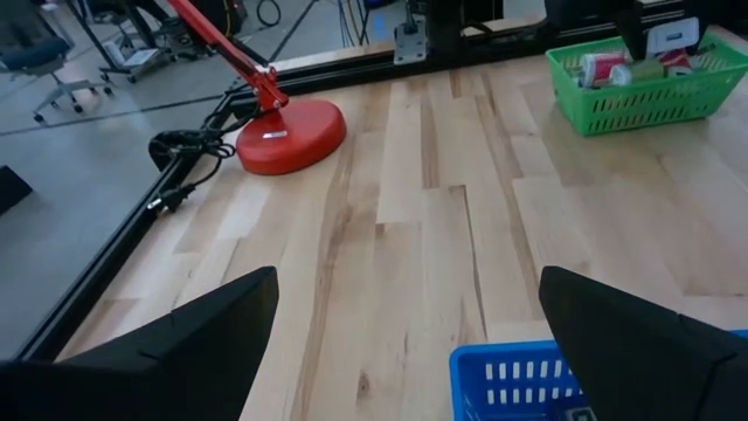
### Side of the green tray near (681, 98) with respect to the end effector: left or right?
Right

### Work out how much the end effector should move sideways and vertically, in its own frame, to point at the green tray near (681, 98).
Right 27.5 cm, up 3.7 cm

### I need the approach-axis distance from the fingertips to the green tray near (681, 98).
27.2 cm

